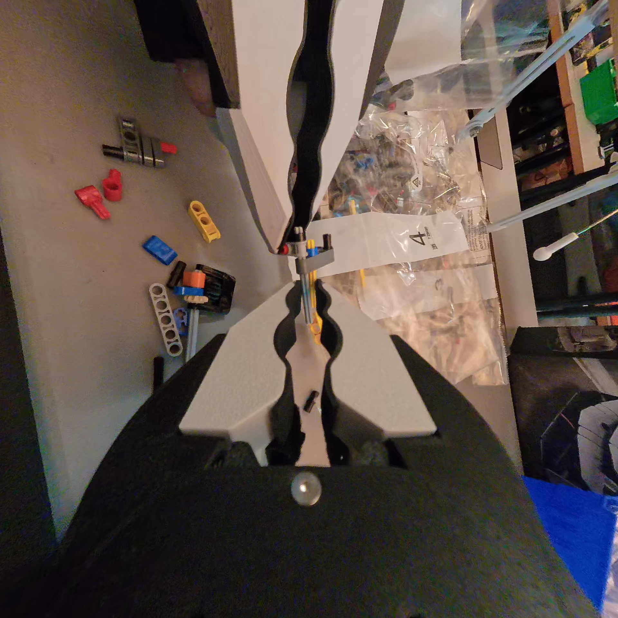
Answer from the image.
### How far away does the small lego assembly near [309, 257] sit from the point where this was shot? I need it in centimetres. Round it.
Close to 14cm.

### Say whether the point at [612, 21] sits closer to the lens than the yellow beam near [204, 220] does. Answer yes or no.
No.

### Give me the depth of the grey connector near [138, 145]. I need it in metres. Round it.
Close to 0.14m.

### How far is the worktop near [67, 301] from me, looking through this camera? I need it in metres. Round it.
0.12m, roughly.

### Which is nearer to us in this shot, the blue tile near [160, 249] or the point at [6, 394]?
It's the point at [6, 394].

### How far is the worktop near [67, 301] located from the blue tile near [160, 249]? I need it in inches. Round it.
Just about 2in.

